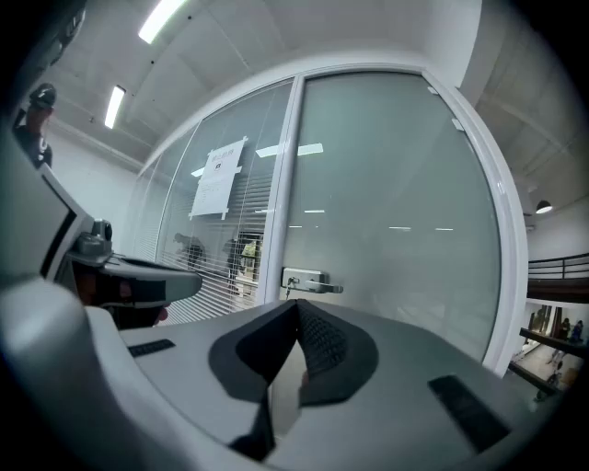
How far does the surface at (390, 200) sit from the surface at (289, 239) (centimeters)?
Answer: 39.4 centimeters
Give an estimate of the distance between the surface at (240, 134) and the surface at (307, 263). Answer in centimeters.
Answer: 87.3 centimeters
Is it the case that the surface at (183, 129) lies farther from the camera than the surface at (307, 263)? True or false?
Answer: True
Judging from the image, how far is the surface at (291, 266) from the surface at (308, 198) (centimeters)?
Answer: 26.7 centimeters
checking depth order, the surface at (240, 134) or the surface at (390, 200) nearer the camera?
Answer: The surface at (390, 200)
